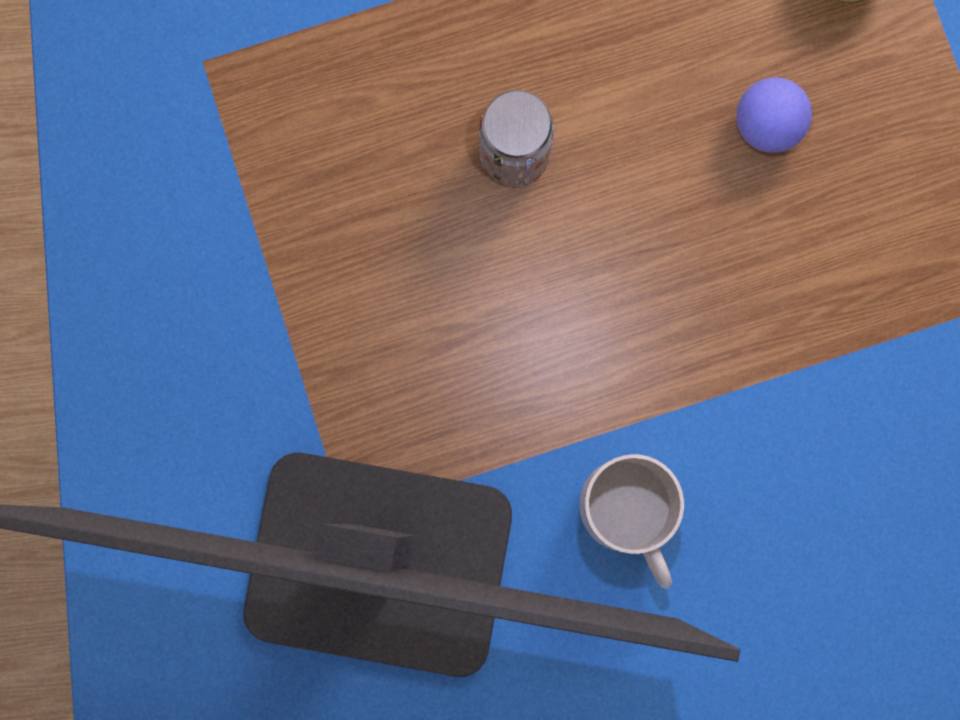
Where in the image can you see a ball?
(774,115)

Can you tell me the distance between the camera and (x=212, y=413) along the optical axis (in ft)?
4.52

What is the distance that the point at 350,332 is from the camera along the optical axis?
1.38 meters

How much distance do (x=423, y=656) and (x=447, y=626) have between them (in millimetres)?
34

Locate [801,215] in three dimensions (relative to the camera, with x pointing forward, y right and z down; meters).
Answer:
(1.393, 0.294, -0.132)

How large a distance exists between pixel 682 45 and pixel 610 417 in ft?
1.15

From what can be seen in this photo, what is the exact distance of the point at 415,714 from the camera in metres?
1.35

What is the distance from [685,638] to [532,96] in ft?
1.79

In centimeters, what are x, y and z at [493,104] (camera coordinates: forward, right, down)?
(129.7, 1.1, -21.7)

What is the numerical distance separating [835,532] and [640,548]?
18.8 cm

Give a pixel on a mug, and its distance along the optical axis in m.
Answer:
[633,508], 1.361 m

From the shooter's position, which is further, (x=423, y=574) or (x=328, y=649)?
(x=328, y=649)

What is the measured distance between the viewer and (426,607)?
1.35 m

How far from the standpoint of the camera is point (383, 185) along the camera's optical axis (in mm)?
1398

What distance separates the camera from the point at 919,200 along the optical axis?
139.4 cm

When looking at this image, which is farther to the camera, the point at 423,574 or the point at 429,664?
the point at 429,664

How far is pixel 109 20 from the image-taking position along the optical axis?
4.648ft

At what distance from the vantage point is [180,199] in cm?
139.8

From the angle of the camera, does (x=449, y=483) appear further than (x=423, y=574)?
Yes
